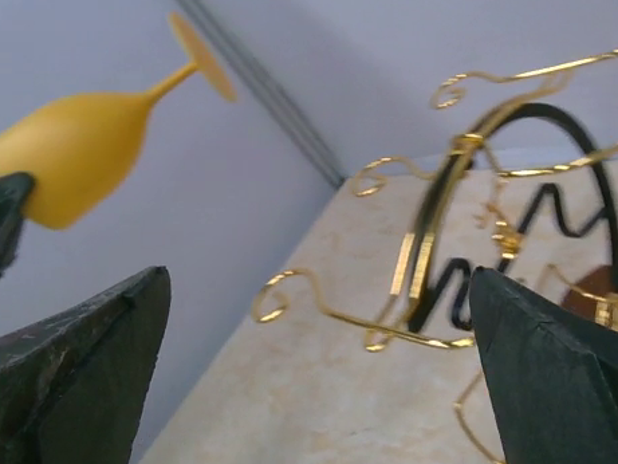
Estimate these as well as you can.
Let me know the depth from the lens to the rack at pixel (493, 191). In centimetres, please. 73.6 cm
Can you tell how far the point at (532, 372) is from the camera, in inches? 4.1 in
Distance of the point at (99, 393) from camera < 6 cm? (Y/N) N
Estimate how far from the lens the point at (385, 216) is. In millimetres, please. 875 mm
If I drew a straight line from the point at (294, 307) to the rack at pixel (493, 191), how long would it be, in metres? 0.363 m
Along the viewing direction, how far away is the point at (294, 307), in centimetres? 86.5 cm
